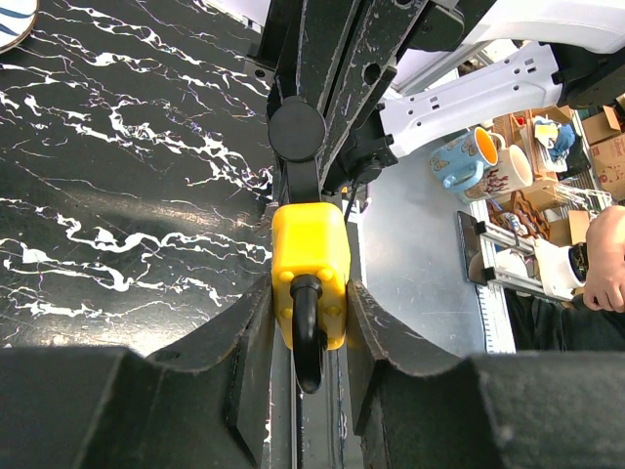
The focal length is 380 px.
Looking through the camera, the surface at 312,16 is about 16 centimeters away.
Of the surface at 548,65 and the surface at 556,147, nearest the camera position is the surface at 548,65.
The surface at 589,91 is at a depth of 39 centimeters.
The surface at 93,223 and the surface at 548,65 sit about 50 centimeters from each other.
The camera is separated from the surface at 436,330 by 68 centimeters.
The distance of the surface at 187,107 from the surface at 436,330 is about 54 centimeters.
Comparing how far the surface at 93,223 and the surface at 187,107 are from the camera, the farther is the surface at 187,107.
